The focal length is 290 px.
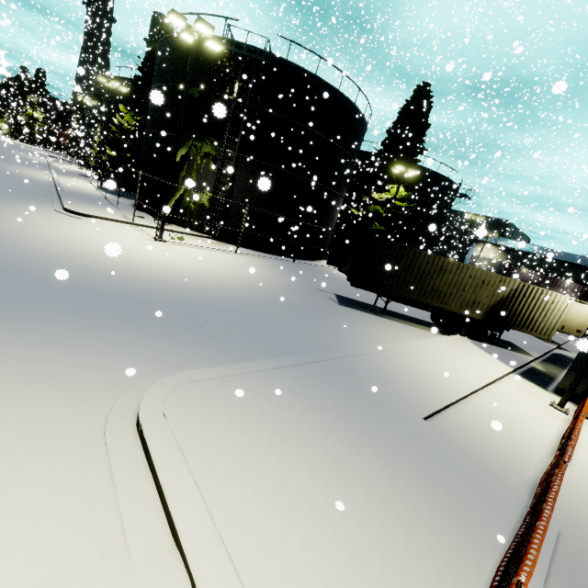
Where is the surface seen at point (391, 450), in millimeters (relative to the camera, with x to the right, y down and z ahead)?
(1742, 2789, 5234)

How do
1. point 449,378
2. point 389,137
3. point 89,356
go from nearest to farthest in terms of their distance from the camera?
point 89,356 < point 449,378 < point 389,137

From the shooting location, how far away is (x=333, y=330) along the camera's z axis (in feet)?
36.4

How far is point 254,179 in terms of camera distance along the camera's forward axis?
66.9 ft

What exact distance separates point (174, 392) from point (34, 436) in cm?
179

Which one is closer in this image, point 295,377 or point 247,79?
point 295,377

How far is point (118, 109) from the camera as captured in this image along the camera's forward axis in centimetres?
3512

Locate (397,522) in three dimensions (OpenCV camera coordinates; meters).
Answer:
(1.37, 3.03, 3.91)

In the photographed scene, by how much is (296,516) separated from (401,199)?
30.5 m

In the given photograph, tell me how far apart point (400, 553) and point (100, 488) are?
366 cm

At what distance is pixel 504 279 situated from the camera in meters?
14.4

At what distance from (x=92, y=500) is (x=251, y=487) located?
1801mm

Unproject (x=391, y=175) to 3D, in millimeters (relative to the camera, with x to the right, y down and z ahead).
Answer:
(9246, -11156, 27781)

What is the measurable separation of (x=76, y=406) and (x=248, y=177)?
18571 mm

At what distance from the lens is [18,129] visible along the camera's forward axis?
226 ft

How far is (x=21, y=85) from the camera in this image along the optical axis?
69062 millimetres

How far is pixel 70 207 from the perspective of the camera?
16.5m

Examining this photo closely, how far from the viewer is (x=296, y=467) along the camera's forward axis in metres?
4.27

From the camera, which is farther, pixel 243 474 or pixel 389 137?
pixel 389 137

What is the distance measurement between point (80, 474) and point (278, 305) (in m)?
8.77

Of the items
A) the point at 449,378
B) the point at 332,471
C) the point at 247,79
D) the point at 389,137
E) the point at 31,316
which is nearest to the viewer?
the point at 332,471

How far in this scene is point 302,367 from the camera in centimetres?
711

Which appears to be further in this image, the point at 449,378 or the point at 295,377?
the point at 449,378
